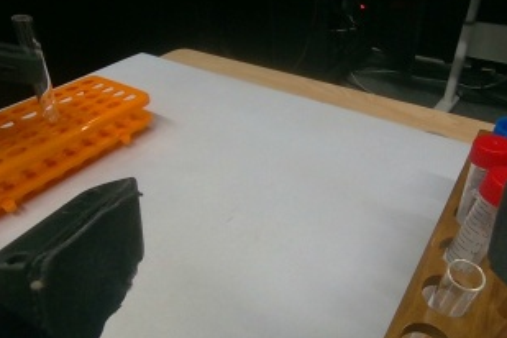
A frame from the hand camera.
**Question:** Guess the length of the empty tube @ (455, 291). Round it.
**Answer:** 3 cm

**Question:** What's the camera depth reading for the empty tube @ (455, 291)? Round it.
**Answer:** 15 cm

